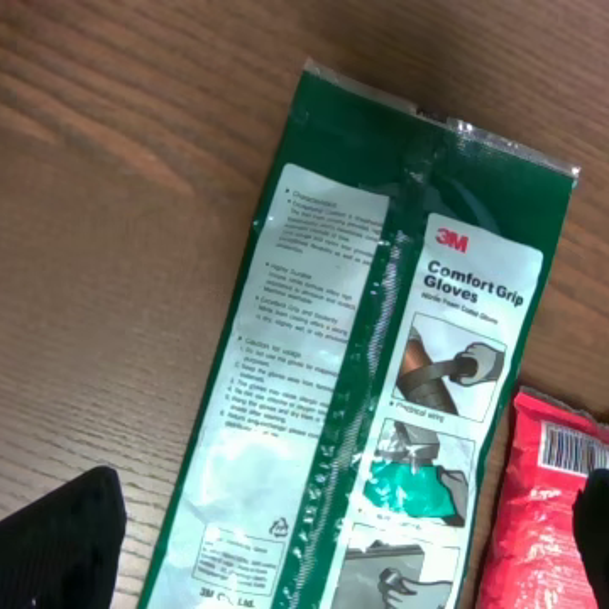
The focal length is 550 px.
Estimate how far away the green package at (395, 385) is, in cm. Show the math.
Physical span ≈ 13.0 cm
Edges: (222, 334), (498, 416)
Apparent span = √((498 − 222)² + (416 − 334)²) = 288 px
Depth = focal length × physical span / apparent span = 550 × 13.0 / 288 = 24.8 cm
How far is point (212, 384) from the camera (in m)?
0.233
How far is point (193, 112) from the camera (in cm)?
24.6
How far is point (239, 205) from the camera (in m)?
0.248
